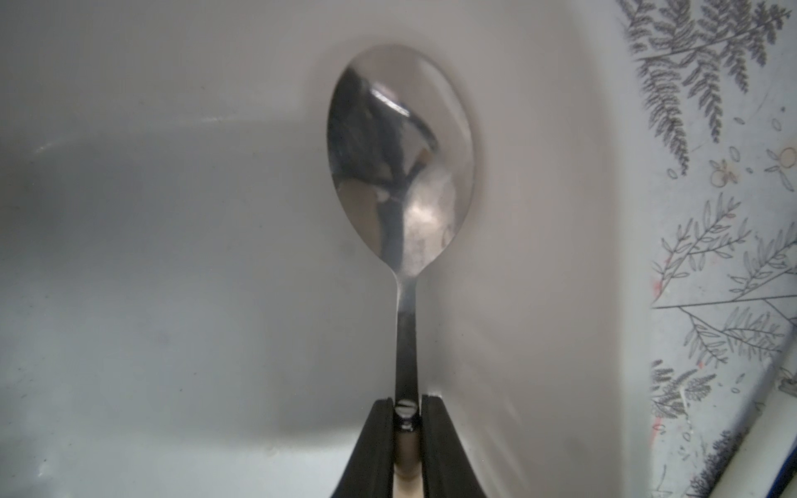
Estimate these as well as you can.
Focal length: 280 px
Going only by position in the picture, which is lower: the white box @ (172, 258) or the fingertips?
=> The fingertips are lower in the picture.
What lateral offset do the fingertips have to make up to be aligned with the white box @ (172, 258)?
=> Close to 2.8 inches to the left.
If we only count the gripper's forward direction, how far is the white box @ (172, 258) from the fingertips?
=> 0.5 inches.
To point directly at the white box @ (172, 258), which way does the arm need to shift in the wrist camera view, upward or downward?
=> It's up.
